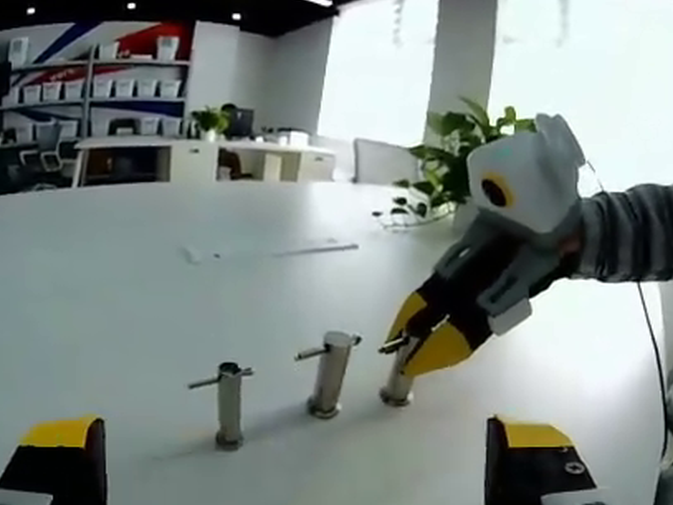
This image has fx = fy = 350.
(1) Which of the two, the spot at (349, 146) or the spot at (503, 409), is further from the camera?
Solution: The spot at (349, 146)
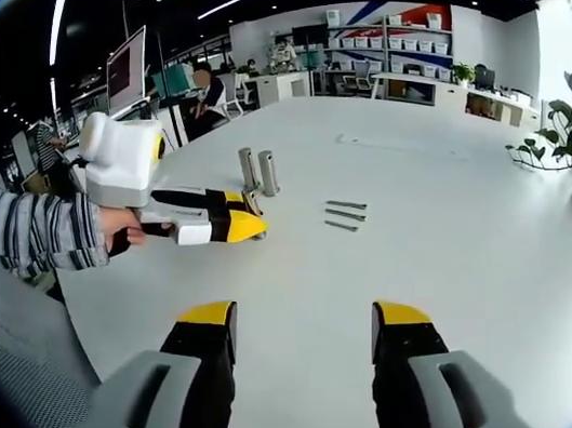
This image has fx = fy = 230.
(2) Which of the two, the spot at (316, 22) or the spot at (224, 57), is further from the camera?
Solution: The spot at (224, 57)
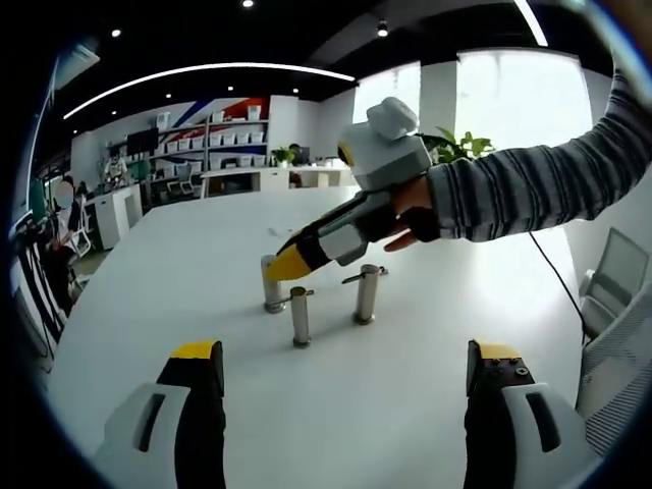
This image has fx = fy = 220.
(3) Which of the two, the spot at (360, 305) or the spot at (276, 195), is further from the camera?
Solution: The spot at (276, 195)
